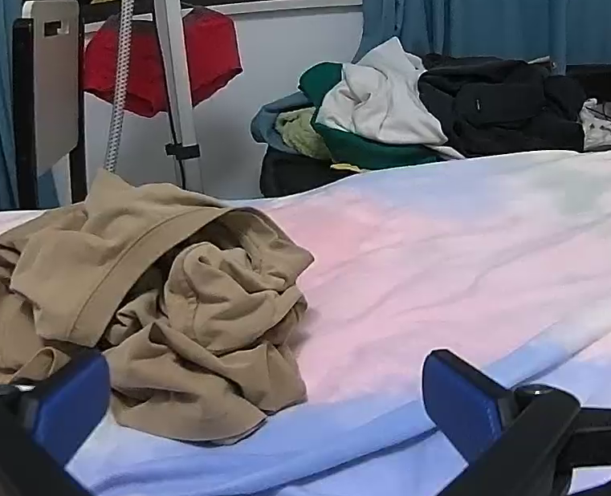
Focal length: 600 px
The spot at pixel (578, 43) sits 1479 mm from the camera.
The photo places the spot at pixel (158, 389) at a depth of 357 mm.
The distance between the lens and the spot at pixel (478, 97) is 1185 mm.
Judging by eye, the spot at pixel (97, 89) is 1336 mm from the camera.
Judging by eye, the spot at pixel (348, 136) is 1194 mm from the camera.
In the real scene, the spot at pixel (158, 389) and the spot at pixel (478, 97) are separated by 1026 mm, point to point.
